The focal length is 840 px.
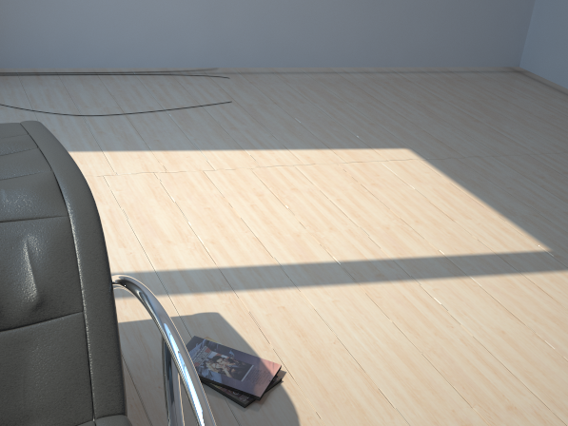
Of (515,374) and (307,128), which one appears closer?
(515,374)

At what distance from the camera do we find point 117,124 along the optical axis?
4.59 meters

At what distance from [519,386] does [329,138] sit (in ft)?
7.37

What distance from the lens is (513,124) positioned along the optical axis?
5489 millimetres

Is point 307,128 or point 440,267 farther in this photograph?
point 307,128

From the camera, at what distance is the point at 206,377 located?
8.60 feet

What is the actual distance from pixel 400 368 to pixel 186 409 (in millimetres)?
757

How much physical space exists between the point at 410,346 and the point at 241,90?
2.83 metres

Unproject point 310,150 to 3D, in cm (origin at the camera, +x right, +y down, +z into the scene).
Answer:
(14, -34, 459)

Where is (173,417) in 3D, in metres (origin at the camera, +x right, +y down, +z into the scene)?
(-0.22, 0.41, 1.69)

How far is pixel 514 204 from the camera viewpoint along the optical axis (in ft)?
14.0

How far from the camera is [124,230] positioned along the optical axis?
3478mm

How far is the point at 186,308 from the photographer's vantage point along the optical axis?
9.88ft

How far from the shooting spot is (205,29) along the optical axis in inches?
218

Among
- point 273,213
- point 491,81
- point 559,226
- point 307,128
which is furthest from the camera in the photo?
point 491,81

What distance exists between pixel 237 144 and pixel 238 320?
68.3 inches

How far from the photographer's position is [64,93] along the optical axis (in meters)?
4.94

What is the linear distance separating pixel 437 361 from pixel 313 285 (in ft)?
1.91

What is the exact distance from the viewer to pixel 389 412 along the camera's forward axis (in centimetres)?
264

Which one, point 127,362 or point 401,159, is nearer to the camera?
point 127,362

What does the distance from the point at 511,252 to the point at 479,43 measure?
3.14 metres

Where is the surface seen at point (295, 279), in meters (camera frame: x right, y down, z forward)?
(0.04, 0.26, 3.30)

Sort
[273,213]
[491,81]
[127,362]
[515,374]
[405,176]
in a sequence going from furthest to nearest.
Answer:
[491,81] → [405,176] → [273,213] → [515,374] → [127,362]
